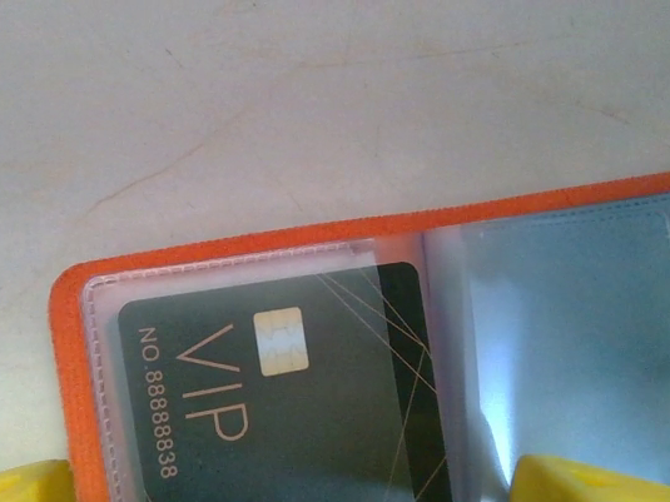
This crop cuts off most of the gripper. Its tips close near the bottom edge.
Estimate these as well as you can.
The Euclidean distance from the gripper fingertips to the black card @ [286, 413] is 0.016 m.
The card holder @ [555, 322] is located 0.062 m from the end effector's fingertips.
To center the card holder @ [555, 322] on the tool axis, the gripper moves 0.053 m to the right and 0.025 m up.
